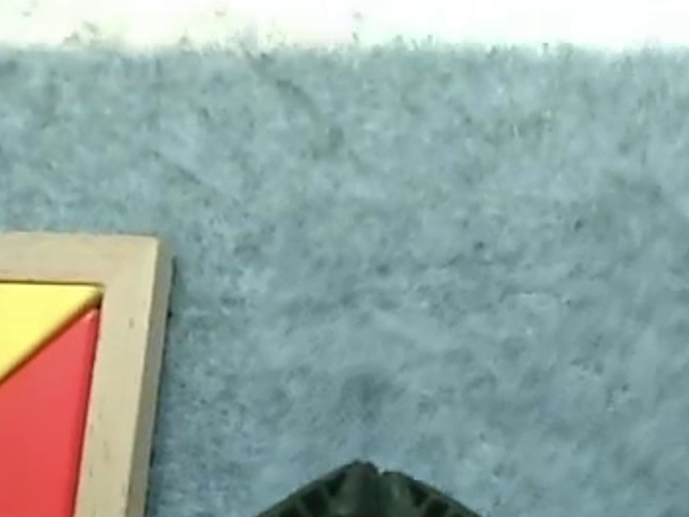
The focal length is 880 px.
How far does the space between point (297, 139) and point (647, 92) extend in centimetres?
7.1

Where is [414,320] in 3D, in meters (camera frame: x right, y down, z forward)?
(0.014, 0.012, 0.169)

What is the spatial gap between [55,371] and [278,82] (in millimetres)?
72

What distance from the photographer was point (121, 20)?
19.6 cm

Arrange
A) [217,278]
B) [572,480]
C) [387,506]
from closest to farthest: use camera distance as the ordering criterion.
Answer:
[387,506]
[572,480]
[217,278]

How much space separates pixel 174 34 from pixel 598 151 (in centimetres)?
9.1

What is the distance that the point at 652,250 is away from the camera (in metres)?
0.17

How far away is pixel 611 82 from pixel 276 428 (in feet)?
0.32

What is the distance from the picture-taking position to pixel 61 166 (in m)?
0.19

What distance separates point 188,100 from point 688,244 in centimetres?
10.5

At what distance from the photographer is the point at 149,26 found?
0.20 m

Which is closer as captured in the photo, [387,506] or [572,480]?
[387,506]

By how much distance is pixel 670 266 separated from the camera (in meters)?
0.17

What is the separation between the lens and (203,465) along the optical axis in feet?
0.55

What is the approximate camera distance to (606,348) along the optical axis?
0.16 m

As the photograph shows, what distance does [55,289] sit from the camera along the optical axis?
17.1 cm

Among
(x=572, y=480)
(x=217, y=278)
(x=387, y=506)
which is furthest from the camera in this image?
(x=217, y=278)

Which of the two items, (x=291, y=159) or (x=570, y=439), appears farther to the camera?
(x=291, y=159)

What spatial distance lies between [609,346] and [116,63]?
0.12 metres

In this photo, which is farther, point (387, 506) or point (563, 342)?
point (563, 342)

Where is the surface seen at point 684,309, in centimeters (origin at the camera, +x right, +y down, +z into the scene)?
(6.5, 0.9, 16.3)

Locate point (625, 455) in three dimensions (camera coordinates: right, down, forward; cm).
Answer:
(5.2, 3.6, 15.7)

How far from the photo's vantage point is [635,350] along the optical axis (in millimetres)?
162
